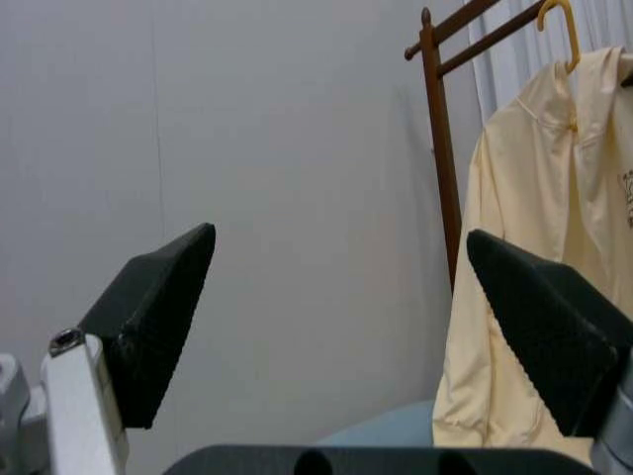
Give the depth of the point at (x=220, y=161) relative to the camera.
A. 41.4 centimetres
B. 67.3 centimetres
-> B
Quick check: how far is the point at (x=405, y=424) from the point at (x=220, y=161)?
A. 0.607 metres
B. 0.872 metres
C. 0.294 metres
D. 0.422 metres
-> A
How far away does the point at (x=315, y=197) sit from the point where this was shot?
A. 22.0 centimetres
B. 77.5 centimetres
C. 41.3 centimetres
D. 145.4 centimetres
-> B
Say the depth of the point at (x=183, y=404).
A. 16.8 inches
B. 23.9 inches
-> B
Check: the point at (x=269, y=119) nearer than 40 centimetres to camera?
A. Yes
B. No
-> B
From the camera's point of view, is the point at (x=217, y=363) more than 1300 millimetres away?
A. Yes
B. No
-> B
